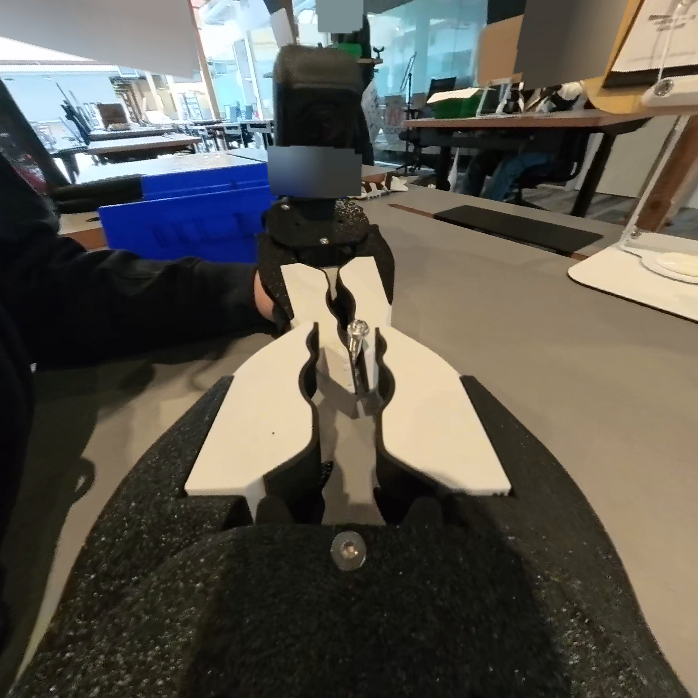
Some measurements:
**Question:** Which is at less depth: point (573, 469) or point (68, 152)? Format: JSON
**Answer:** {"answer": "point (573, 469)"}

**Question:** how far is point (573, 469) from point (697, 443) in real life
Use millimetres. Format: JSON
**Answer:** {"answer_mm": 83}

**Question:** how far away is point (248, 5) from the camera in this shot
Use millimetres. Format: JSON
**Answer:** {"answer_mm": 4795}

